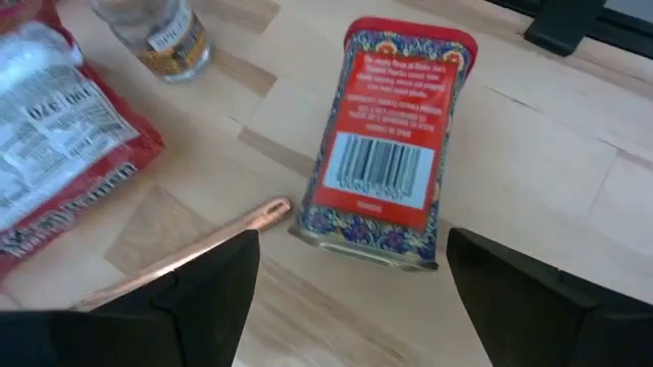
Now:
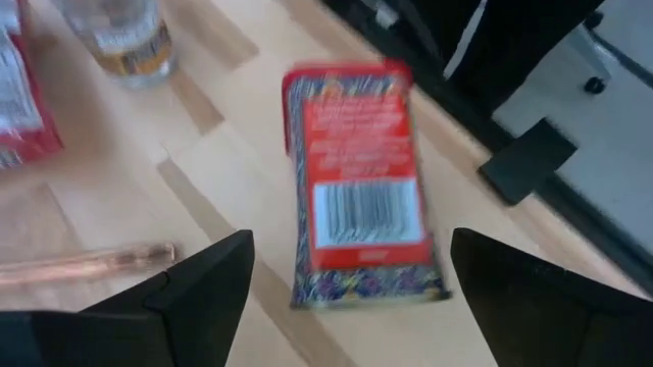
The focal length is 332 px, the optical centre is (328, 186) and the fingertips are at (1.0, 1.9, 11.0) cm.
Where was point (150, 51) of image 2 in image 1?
[192, 39]
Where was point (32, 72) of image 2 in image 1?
[111, 94]
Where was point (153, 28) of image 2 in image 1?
[189, 17]
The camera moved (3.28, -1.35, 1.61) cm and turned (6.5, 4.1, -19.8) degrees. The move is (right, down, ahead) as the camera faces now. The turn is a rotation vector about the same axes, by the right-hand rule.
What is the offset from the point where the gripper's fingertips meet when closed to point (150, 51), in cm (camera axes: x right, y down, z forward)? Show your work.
In image 1: (192, 39)
Lens distortion: small
With the camera's turn undone = (192, 39) rotated by (-6.5, -4.1, 19.8) degrees = (222, 39)
Disparity in x = 222 - 150 = 72 px
Pixels from centre = 222 - 328 = -106 px
Depth = (focal length * move right - pixels from centre * move ahead) / disparity = (332 * 3.28 - (-106) * 1.61) / 72 = (1088.96 - (-170.66)) / 72 = 1259.62 / 72 = 17.5 cm
Right of the camera = (x - centre x) * depth / focal length = (150 - 328) * 17.5 / 332 = -9.4 cm
Down from the camera = (y - centre y) * depth / focal length = (51 - 186) * 17.5 / 332 = -7.1 cm
Offset = (right, down, depth) - fingertips = (-9.4, -7.1, 17.5) - (1.0, 1.9, 11.0) = (-10.4, -9.0, 6.5) cm
If I closed now, would that point be between the fingertips? no
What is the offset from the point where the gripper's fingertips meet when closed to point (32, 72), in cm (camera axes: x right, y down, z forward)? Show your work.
In image 1: (111, 94)
Lens distortion: small
With the camera's turn undone = (111, 94) rotated by (-6.5, -4.1, 19.8) degrees = (124, 58)
Disparity in x = 124 - 32 = 92 px
Pixels from centre = 124 - 328 = -204 px
Depth = (focal length * move right - pixels from centre * move ahead) / disparity = (332 * 3.28 - (-204) * 1.61) / 92 = (1088.96 - (-328.44)) / 92 = 1417.4 / 92 = 15.4 cm
Right of the camera ~ -13.9 cm
Down from the camera ~ -5.4 cm
Offset = (right, down, depth) - fingertips = (-13.9, -5.4, 15.4) - (1.0, 1.9, 11.0) = (-14.9, -7.3, 4.4) cm
If I closed now, would that point be between the fingertips? no
